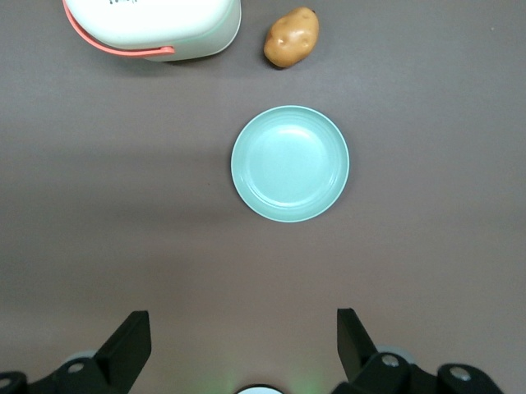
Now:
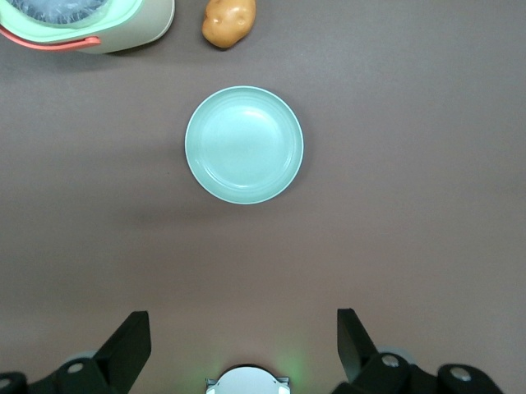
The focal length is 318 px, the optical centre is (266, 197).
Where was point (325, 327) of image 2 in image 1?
hidden
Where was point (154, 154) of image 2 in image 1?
[197, 164]
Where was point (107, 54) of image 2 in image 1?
[165, 62]
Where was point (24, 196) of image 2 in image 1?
[59, 194]
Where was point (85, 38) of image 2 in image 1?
[161, 47]
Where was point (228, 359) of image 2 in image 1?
[243, 377]
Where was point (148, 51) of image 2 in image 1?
[205, 63]
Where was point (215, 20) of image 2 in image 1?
[280, 41]
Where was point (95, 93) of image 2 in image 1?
[147, 98]
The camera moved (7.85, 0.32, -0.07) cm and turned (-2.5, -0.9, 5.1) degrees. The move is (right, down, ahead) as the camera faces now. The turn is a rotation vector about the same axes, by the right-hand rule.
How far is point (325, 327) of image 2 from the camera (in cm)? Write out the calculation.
Match in image 1: hidden, so can't triangulate
Depth ≈ 66.2 cm
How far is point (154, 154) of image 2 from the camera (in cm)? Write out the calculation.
Match in image 1: (197, 164)
Lens distortion: small
Corrected for the turn = (197, 164) rotated by (2.5, 0.9, -5.1) degrees = (199, 156)
Disparity in x = 199 − 154 = 45 px
Pixels from centre = 199 − 266 = -67 px
Depth = (focal length × move right − pixels from centre × move ahead) ÷ disparity = (318 × 7.85 − (-67) × (-0.07)) ÷ 45 = (2496.3 − 4.69) ÷ 45 = 2491.61 ÷ 45 = 55.4 cm
